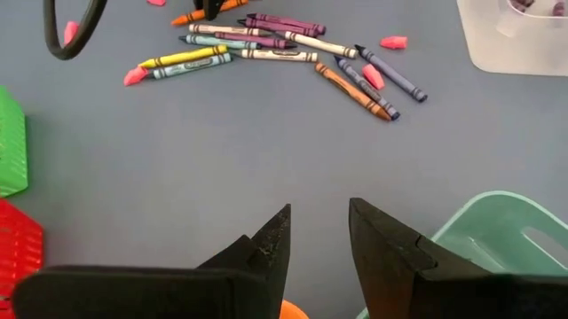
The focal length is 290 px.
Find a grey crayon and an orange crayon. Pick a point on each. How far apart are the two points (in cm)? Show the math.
Grey crayon: pixel (419, 96), depth ≈ 26.5 cm
Orange crayon: pixel (350, 89), depth ≈ 27.0 cm
Offset across the image ≈ 6.3 cm
Depth offset = 27.0 - 26.5 = 0.5 cm
Distance = √(offset across the image² + depth offset²) = √(6.3² + 0.5²) = 6.3 cm
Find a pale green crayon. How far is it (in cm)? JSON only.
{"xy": [192, 39], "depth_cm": 30.8}
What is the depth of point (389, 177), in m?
0.238
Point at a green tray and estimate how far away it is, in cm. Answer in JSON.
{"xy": [12, 119], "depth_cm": 24.6}
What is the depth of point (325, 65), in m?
0.293
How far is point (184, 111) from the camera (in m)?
0.273
